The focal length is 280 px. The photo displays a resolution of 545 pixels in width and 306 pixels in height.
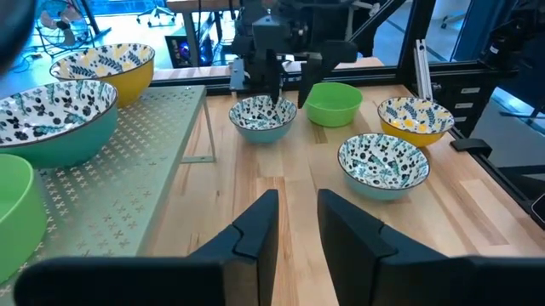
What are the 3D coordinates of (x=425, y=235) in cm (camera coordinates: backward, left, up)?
(-35.2, -19.4, -10.3)

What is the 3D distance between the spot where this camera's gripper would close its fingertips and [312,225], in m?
0.277

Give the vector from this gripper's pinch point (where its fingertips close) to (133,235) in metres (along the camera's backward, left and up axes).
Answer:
(-0.097, 0.116, -0.041)

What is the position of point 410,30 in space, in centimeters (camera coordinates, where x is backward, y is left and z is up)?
(-60.4, -30.0, 27.8)

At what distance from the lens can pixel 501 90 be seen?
2.409m

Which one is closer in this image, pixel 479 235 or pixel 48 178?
pixel 48 178

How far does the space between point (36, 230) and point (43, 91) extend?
17.5 centimetres

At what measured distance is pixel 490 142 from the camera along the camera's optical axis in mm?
1853

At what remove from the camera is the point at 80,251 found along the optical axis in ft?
0.648

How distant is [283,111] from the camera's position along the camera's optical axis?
1.747 ft

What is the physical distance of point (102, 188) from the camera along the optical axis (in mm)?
246

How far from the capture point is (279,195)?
418mm

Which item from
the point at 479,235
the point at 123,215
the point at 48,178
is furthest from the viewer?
the point at 479,235

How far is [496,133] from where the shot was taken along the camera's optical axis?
6.375ft

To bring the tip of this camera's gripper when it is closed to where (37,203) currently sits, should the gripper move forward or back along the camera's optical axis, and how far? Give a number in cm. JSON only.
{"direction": "forward", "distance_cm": 6.2}

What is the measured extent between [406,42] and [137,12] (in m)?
4.285

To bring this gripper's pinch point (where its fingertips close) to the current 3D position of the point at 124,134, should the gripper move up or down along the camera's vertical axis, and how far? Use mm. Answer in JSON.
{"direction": "up", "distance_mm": 43}

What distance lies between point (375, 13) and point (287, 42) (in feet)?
1.200

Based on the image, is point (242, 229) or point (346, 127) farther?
point (346, 127)

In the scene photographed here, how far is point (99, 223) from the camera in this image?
0.708 ft

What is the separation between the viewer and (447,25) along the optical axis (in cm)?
353.0

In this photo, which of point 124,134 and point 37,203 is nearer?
point 37,203

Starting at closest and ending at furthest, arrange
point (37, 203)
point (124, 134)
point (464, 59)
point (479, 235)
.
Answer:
point (37, 203), point (124, 134), point (479, 235), point (464, 59)

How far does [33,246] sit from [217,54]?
276.3 centimetres

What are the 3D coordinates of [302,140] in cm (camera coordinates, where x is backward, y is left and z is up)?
(-52.0, -5.3, 2.9)

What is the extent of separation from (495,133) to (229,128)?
2155 mm

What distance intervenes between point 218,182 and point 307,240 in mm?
174
